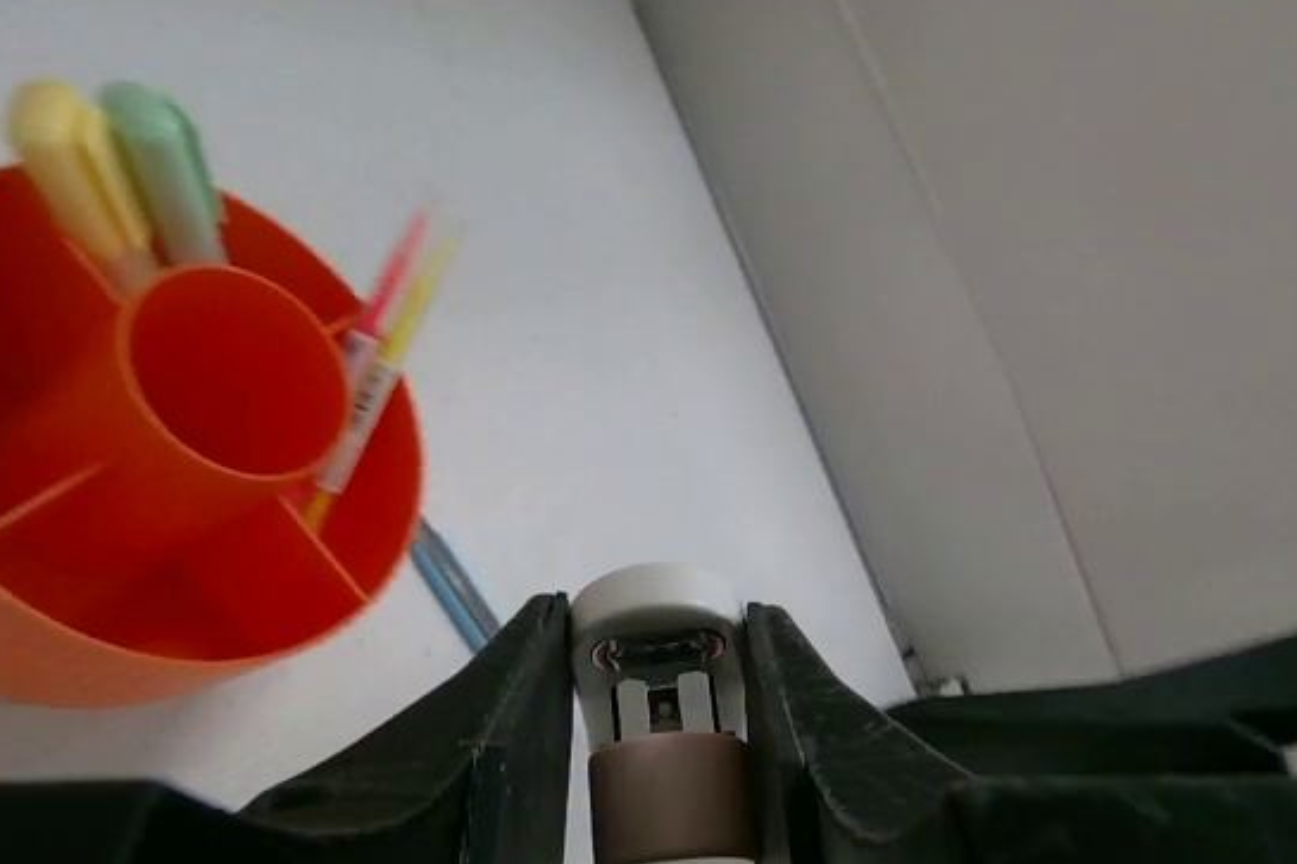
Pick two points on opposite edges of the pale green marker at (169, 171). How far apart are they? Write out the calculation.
Actual size ≈ 2.0 cm
Edge pixels: (134, 187), (206, 155)
Size in the image = √((206 − 134)² + (187 − 155)²) = 79 px
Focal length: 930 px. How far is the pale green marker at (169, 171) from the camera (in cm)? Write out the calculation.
Distance = focal length × actual size / size in the image = 930 × 2.0 / 79 = 23.5 cm
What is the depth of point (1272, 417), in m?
0.693
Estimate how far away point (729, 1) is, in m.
0.804
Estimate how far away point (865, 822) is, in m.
0.033
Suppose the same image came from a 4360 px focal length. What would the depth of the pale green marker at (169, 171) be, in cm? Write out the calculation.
Distance = focal length × actual size / size in the image = 4360 × 2.0 / 79 = 110.4 cm
